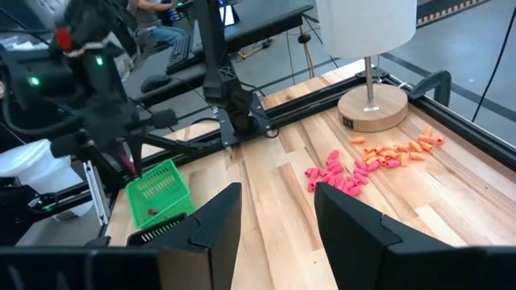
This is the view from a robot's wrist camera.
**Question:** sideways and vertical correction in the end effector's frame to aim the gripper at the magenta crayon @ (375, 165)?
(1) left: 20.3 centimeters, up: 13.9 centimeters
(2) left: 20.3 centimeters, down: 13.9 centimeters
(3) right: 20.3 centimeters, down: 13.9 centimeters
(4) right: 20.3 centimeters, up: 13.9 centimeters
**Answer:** 3

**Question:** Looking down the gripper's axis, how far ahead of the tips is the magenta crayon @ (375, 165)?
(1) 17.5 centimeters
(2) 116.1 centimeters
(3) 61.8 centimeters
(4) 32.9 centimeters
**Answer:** 4

